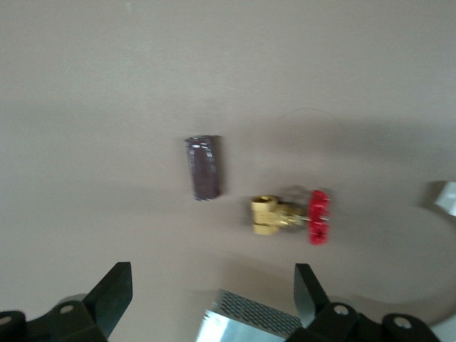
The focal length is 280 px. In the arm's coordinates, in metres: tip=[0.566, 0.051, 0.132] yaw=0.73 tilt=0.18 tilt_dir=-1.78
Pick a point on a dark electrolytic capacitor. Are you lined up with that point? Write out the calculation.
Dark electrolytic capacitor: pixel (200, 145)
Spot straight below the gripper: (239, 207)
Gap right in the picture ≈ -0.034 m
Gap up in the picture ≈ 0.069 m
Picture right, in the arm's axes = (cos(yaw), sin(yaw)) = (cos(0.73), sin(0.73)) = (0.745, 0.667)
Picture up, in the arm's axes = (-sin(yaw), cos(yaw)) = (-0.667, 0.745)
Move = gap right × picture right + gap up × picture up = -0.034 × (0.745, 0.667) + 0.069 × (-0.667, 0.745) = (-0.071, 0.029) m
New position = tip + move = (0.566, 0.051) + (-0.071, 0.029) = (0.495, 0.080) m
Distance to move = √((-0.071)² + 0.029²) = 0.077 m
Lined up (within 0.02 m)? 0.077 ≥ 0.02, so no
